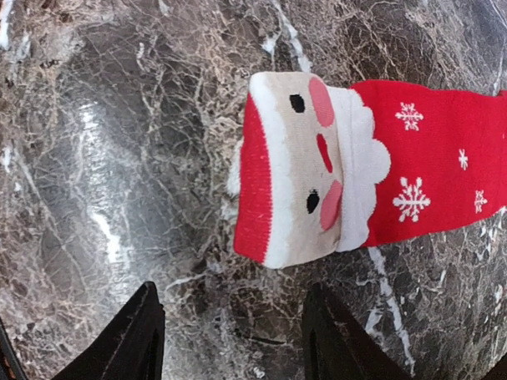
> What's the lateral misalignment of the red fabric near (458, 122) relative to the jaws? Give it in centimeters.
12.4 centimetres to the right.
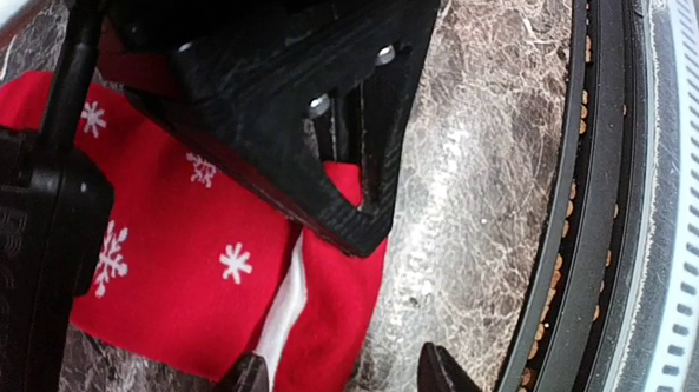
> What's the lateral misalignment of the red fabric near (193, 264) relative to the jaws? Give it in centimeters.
4.5 centimetres to the left.
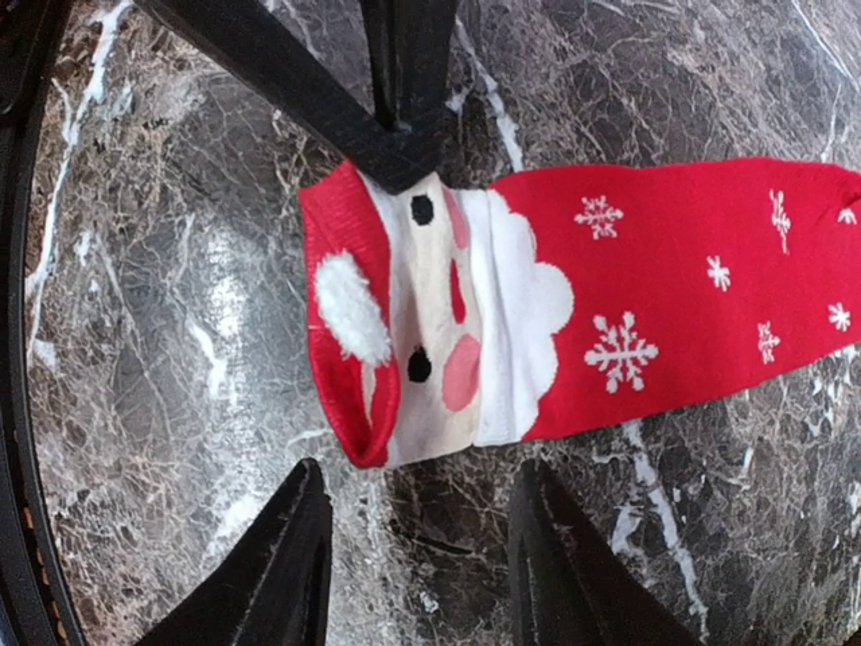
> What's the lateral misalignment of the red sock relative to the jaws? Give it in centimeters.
3.9 centimetres to the right.
